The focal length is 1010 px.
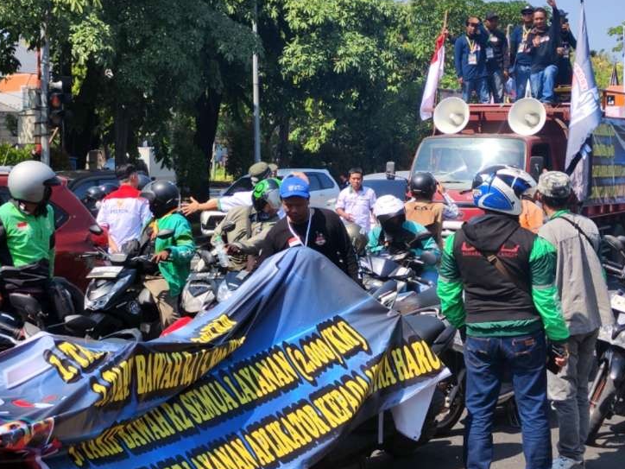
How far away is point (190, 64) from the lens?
2161cm

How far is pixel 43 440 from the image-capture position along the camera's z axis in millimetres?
4220

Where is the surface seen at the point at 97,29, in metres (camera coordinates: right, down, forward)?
(-4.17, -3.98, 19.51)

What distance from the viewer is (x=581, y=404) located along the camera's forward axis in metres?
6.46

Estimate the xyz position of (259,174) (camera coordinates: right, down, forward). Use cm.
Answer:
(-56, -63, 1055)

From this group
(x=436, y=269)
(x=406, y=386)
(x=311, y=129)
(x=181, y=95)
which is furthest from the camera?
(x=311, y=129)

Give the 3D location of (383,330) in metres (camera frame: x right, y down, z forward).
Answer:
(0.40, 0.54, 5.74)

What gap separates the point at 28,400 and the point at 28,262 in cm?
266

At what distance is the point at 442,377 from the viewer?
19.2ft

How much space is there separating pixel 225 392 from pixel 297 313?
631 mm

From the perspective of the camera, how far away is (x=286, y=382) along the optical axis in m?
5.42

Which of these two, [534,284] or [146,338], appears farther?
[146,338]

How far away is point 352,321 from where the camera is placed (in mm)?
5689

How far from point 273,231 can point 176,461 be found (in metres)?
2.37

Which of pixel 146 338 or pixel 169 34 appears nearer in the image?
pixel 146 338

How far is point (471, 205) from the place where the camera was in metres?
14.5

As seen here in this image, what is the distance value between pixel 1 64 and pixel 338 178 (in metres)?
22.1

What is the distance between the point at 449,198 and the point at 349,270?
717 cm

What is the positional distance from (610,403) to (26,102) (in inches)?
528

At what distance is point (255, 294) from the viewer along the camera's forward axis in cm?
546

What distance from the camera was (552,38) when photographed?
16.6 meters

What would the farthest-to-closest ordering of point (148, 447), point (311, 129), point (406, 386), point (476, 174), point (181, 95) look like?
1. point (311, 129)
2. point (181, 95)
3. point (476, 174)
4. point (406, 386)
5. point (148, 447)

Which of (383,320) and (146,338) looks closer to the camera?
(383,320)
